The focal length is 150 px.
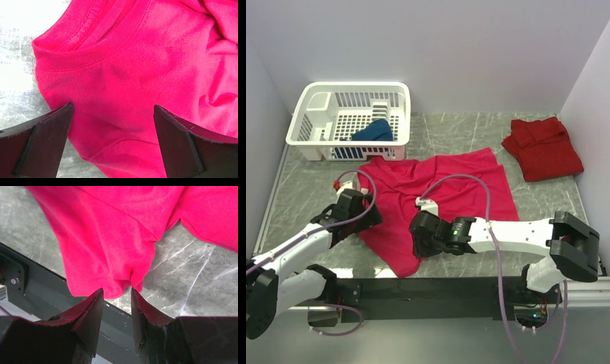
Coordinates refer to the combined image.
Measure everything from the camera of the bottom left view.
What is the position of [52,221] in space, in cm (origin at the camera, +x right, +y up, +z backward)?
(-9.4, 7.2, -19.5)

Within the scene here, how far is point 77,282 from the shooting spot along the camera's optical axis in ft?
0.672

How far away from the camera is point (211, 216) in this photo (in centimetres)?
13.7

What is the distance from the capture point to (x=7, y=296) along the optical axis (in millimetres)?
316

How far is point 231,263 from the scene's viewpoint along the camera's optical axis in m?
0.151

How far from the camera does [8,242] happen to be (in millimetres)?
258

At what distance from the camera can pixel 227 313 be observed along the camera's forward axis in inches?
6.74

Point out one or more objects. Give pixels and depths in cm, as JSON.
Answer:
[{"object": "table", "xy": [193, 286], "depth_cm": 17.3}]

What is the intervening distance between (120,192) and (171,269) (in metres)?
0.103

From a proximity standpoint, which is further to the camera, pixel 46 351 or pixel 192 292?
pixel 192 292

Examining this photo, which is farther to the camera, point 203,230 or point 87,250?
point 87,250

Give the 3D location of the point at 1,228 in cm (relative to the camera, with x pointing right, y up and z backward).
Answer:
(-20.9, 7.9, -25.2)

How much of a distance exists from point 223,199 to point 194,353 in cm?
15.2

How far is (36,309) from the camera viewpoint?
0.971 feet

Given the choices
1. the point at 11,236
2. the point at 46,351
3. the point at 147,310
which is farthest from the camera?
the point at 11,236

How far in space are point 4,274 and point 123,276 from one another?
10.35 inches

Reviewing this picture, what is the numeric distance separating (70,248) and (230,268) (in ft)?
0.630

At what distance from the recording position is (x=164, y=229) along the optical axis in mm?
142
